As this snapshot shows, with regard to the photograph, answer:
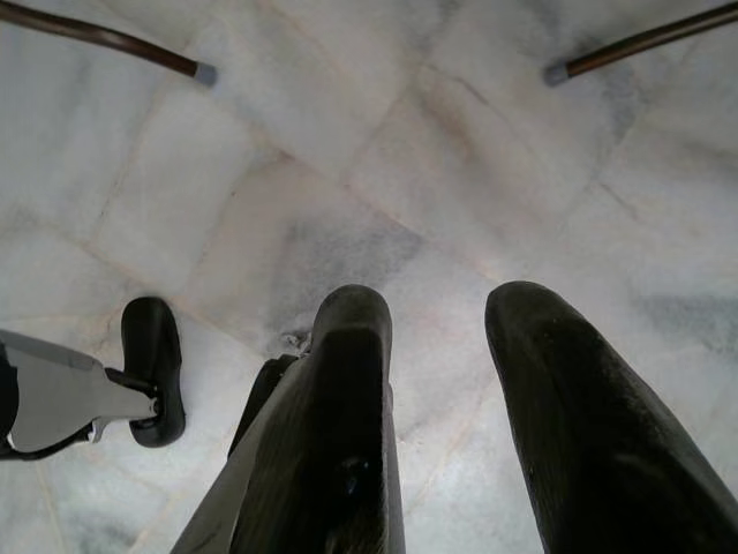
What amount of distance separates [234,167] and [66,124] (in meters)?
0.228

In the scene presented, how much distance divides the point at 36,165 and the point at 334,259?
16.33 inches

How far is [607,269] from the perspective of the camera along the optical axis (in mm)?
631

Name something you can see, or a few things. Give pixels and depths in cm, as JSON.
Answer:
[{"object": "tiled floor", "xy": [381, 150], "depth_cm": 62.4}]

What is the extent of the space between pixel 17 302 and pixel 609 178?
0.820 meters

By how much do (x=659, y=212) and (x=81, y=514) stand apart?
89.4 cm

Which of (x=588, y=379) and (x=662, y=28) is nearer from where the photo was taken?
(x=588, y=379)

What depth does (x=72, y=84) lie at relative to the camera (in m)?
0.609

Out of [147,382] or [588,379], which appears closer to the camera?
[588,379]

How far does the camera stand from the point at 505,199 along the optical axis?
62.7 centimetres

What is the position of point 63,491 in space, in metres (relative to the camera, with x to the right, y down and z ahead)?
(-0.424, 0.301, 0.641)

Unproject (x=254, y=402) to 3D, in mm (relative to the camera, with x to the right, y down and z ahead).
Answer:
(-75, 83, 298)

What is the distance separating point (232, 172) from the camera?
0.623 metres

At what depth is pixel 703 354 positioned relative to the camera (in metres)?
0.636

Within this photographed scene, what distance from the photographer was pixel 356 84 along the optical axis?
62.0 cm

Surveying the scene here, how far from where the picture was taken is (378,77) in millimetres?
620

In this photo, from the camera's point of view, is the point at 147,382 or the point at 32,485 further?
the point at 32,485

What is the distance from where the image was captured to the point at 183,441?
0.638 meters
